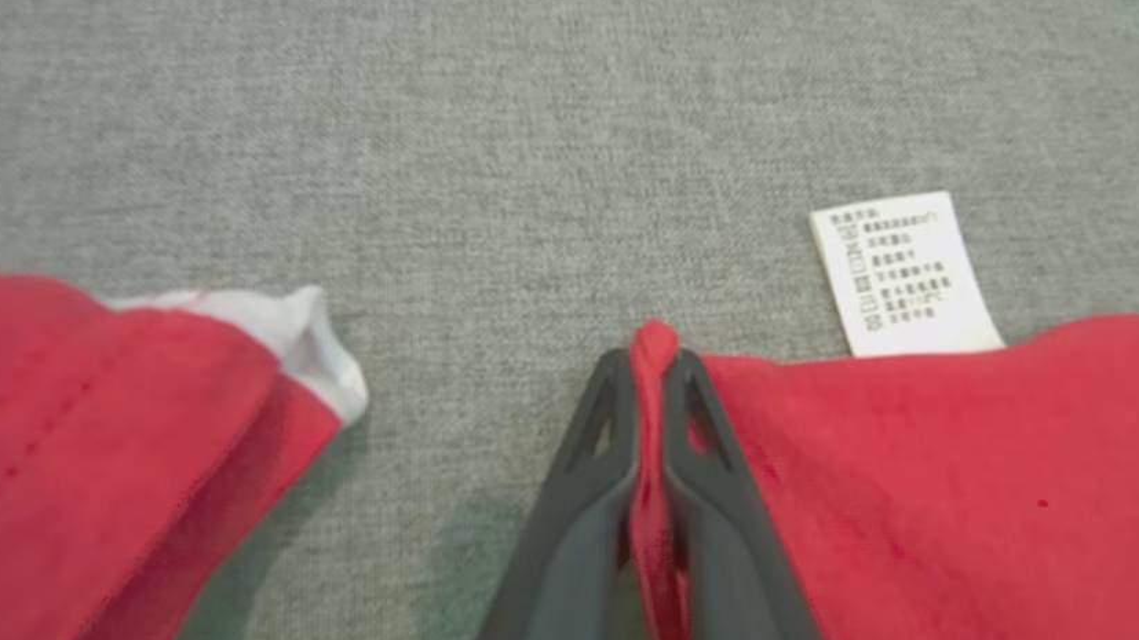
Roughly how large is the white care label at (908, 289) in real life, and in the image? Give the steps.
Actual size ≈ 3.0 cm
Opposite edges: (880, 198), (928, 352)
Apparent size = √((928 − 880)² + (352 − 198)²) = 161 px
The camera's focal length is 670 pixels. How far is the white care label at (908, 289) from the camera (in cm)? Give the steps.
Depth = focal length × actual size ÷ apparent size = 670 × 3.0 ÷ 161 = 12.5 cm
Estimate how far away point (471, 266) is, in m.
0.107
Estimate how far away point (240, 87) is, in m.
0.114
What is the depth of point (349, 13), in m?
0.123
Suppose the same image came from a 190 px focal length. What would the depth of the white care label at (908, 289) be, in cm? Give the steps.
Depth = focal length × actual size ÷ apparent size = 190 × 3.0 ÷ 161 = 3.5 cm
